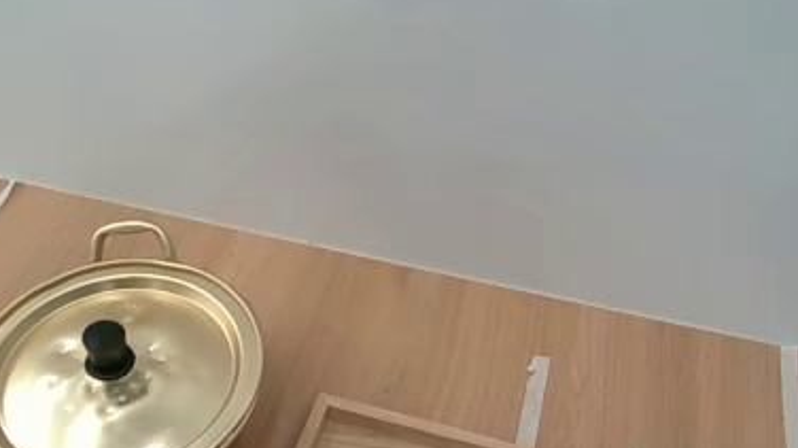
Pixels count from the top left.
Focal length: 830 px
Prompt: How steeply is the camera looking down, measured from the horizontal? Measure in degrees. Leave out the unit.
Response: 42

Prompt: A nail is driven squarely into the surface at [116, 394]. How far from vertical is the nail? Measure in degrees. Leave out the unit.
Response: 6

